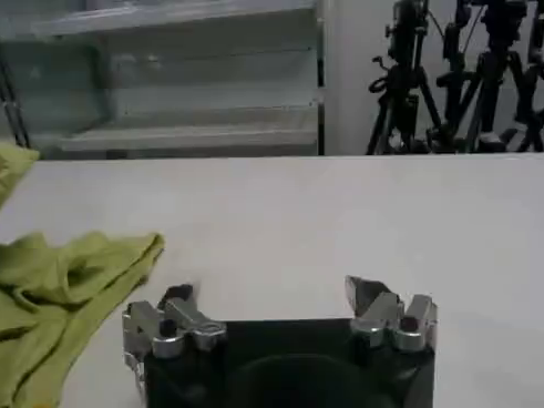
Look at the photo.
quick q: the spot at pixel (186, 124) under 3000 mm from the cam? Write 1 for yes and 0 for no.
1
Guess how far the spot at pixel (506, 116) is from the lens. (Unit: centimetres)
about 121.6 cm
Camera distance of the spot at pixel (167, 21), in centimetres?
about 104.9 cm
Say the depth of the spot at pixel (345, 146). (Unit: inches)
about 59.0 in
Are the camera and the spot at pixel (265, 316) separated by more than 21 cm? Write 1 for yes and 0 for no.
1
